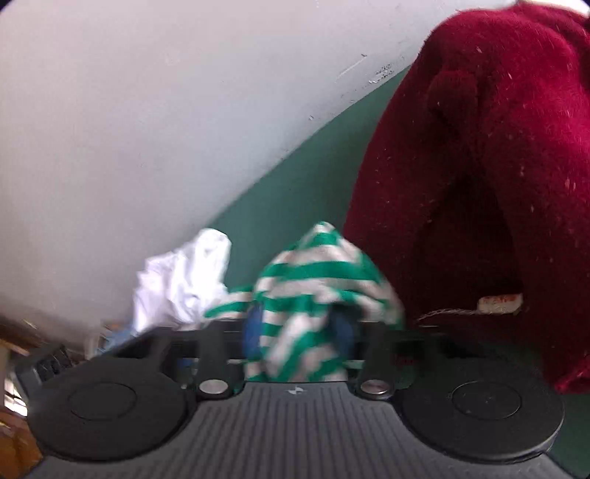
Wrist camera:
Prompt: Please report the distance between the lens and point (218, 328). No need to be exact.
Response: 8 cm

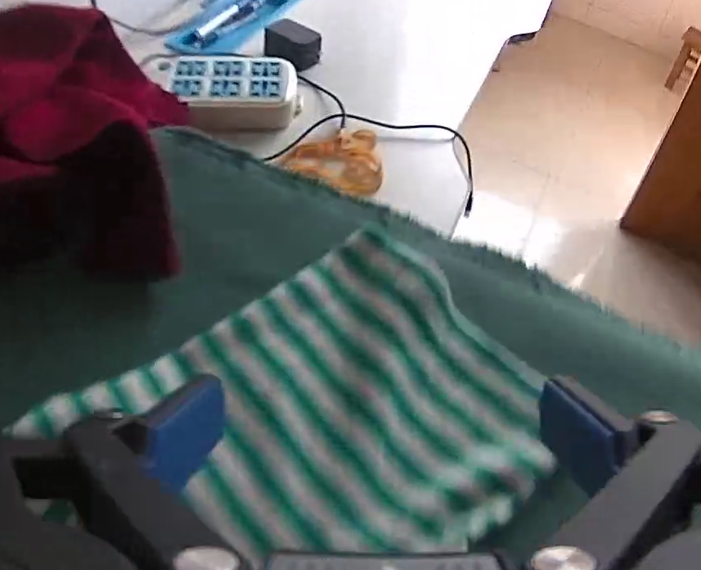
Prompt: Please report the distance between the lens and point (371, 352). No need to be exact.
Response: 31 cm

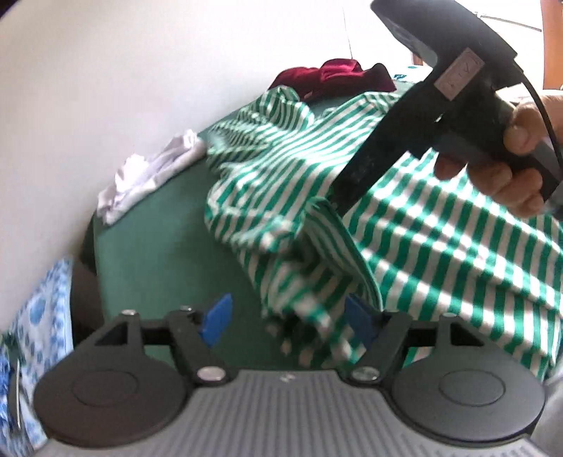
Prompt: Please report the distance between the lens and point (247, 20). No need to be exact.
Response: 57 cm

